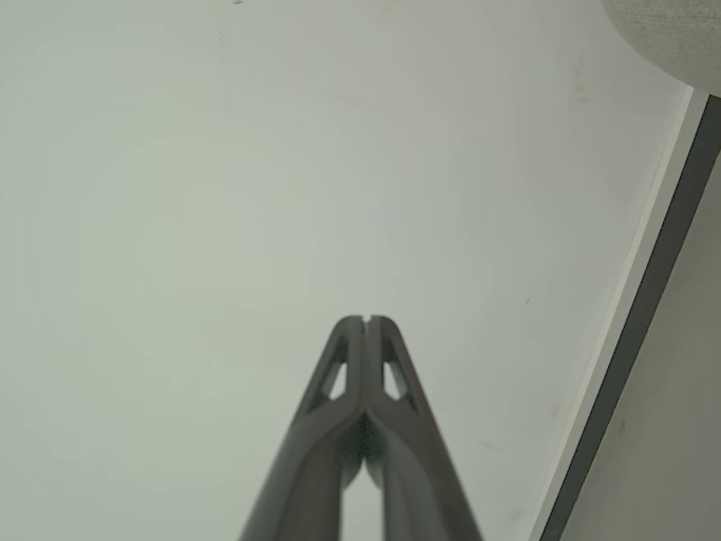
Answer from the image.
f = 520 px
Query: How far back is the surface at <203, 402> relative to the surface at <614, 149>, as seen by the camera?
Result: about 12.9 cm
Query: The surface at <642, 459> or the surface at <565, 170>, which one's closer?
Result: the surface at <565, 170>
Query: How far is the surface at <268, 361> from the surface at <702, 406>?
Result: about 58.5 cm
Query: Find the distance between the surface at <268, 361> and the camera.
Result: about 74.1 cm
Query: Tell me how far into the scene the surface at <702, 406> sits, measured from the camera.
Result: about 63.6 cm
